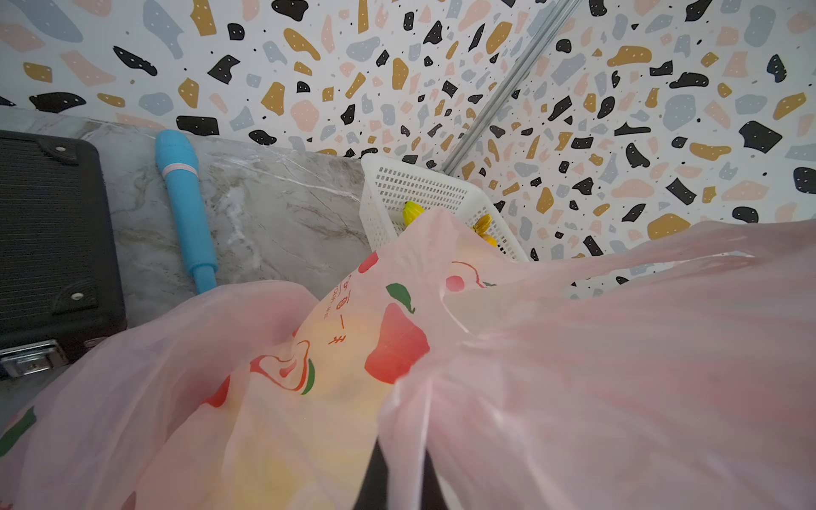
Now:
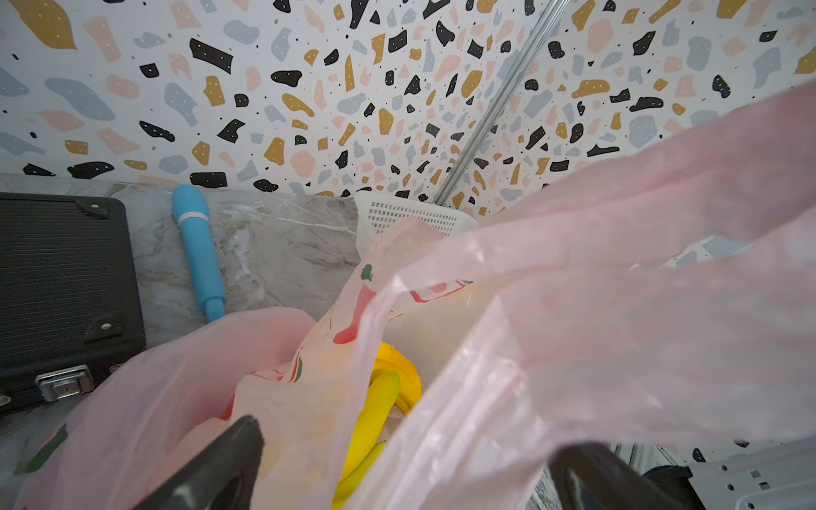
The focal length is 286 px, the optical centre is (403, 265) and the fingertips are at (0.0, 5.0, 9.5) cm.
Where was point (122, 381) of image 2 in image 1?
[97, 368]
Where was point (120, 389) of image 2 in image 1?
[95, 377]
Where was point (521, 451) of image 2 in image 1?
out of view
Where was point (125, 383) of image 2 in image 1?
[101, 370]
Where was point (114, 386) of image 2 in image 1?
[89, 374]
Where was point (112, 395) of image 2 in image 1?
[86, 384]
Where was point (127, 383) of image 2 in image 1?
[104, 371]
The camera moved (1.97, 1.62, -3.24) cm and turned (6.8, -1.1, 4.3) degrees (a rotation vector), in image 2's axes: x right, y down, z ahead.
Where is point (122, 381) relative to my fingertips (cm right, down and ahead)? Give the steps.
Same point in image 1: (97, 368)
Lens distortion: small
Corrected for the turn = (97, 368) rotated by (-6.8, 1.1, -4.3) degrees = (102, 429)
Parallax in y = 429 − 381 = 48 px
Pixels from centre = 429 − 265 = 164 px
Depth = (focal length × move down − pixels from centre × move ahead) ÷ parallax = (286 × 1.62 − 164 × (-3.24)) ÷ 48 = (463.32 − (-531.36)) ÷ 48 = 994.68 ÷ 48 = 20.7 cm
Right of the camera ≈ -20.4 cm
Down from the camera ≈ 7.9 cm
From the fingertips = (right, down, depth) − fingertips = (-20.4, 7.9, 20.7) − (0.0, 5.0, 9.5) = (-20.4, 2.9, 11.2) cm
Between the fingers? no
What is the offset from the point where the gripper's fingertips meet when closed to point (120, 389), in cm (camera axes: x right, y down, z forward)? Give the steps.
Same point in image 1: (95, 377)
Lens distortion: small
Corrected for the turn = (95, 377) rotated by (-6.8, 1.1, -4.3) degrees = (99, 440)
Parallax in y = 440 − 389 = 51 px
Pixels from centre = 440 − 265 = 175 px
Depth = (focal length × move down − pixels from centre × move ahead) ÷ parallax = (286 × 1.62 − 175 × (-3.24)) ÷ 51 = (463.32 − (-567)) ÷ 51 = 1030.32 ÷ 51 = 20.2 cm
Right of the camera ≈ -20.1 cm
Down from the camera ≈ 8.2 cm
From the fingertips = (right, down, depth) − fingertips = (-20.1, 8.2, 20.2) − (0.0, 5.0, 9.5) = (-20.1, 3.2, 10.7) cm
Between the fingers? no
